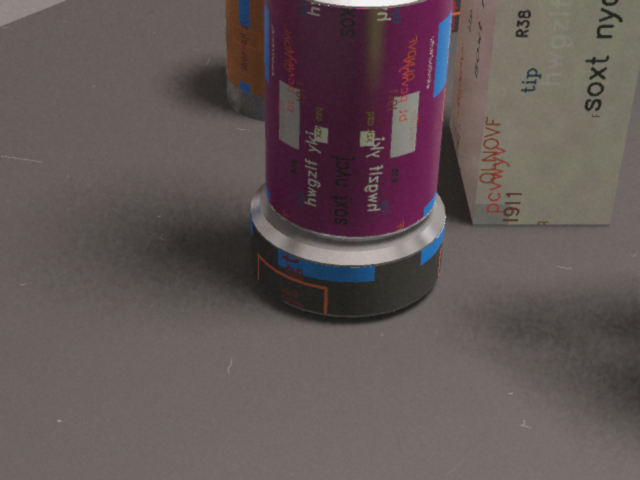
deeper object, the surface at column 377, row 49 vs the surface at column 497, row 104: The surface at column 497, row 104.
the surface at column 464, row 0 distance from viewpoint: 60.5 cm.
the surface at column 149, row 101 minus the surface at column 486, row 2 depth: 13.4 cm.
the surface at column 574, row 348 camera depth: 50.4 cm.
